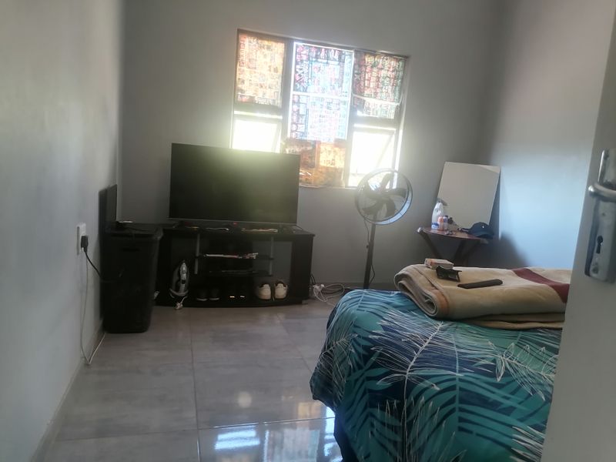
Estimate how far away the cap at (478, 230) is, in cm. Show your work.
Edge pixels: (467, 230), (493, 234)
Actual size ~ 21.3 cm
Size in pixels = sqrt((493 - 467)**2 + (234 - 230)**2) = 26 px
Focal length ~ 480 px
Depth = focal length * actual size / size in pixels = 480 * 21.3 / 26 = 393.2 cm
